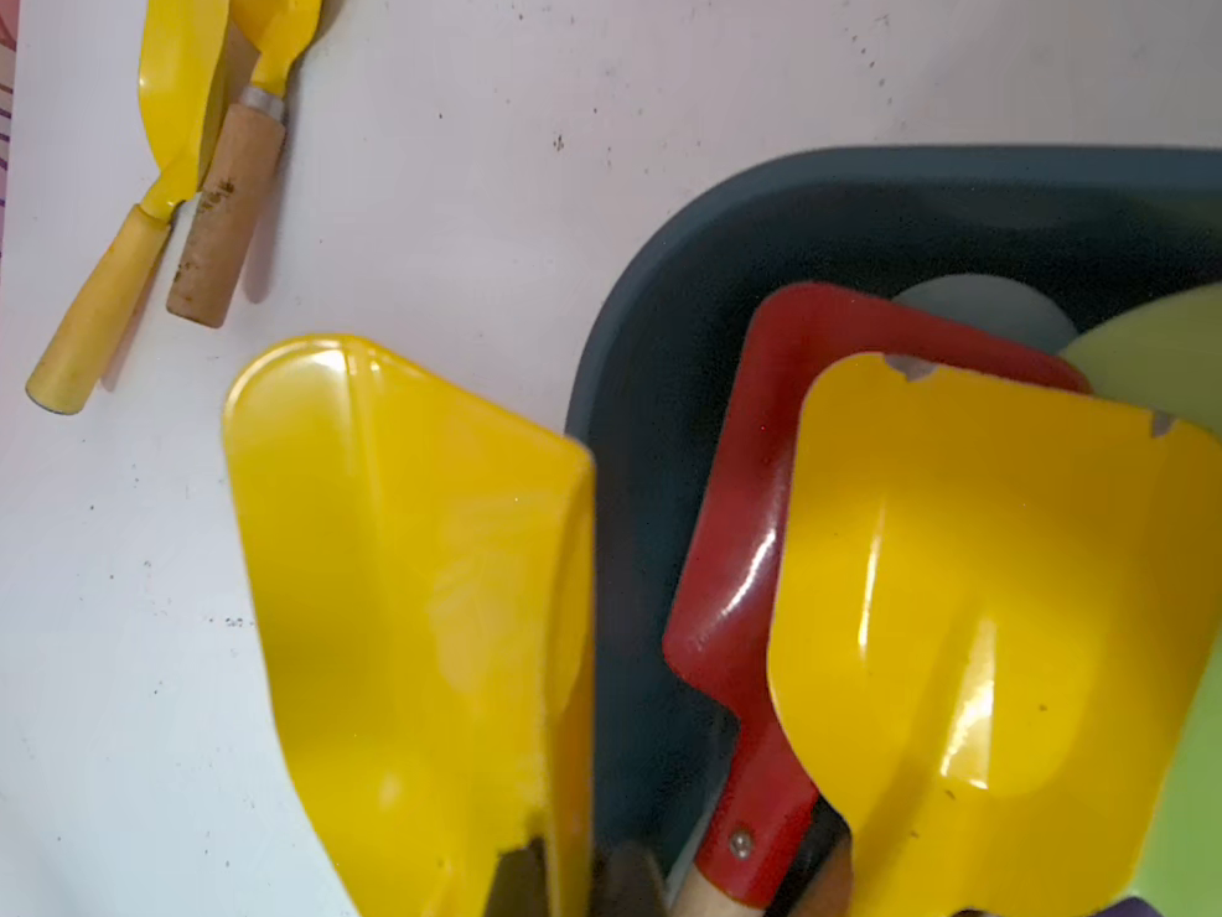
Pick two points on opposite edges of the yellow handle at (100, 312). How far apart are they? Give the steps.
True span ≈ 10.1 cm
Endpoints: (46, 408), (155, 218)
Span in pixels = √((155 − 46)² + (408 − 218)²) = 219 px
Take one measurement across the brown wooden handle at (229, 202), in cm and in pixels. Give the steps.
True span ≈ 8.1 cm
Endpoints: (189, 318), (262, 110)
Span in pixels = √((262 − 189)² + (318 − 110)²) = 220 px
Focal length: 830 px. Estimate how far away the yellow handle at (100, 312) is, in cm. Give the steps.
Depth = focal length × true span / span in pixels = 830 × 10.1 / 219 = 38.3 cm
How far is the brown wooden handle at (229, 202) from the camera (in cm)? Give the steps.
Depth = focal length × true span / span in pixels = 830 × 8.1 / 220 = 30.6 cm
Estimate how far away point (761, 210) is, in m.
0.15
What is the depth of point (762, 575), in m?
0.18
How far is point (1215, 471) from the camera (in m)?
0.12
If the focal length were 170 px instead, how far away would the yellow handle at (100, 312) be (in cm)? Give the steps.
Depth = focal length × true span / span in pixels = 170 × 10.1 / 219 = 7.8 cm
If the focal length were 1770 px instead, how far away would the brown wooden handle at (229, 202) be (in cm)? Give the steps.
Depth = focal length × true span / span in pixels = 1770 × 8.1 / 220 = 65.2 cm
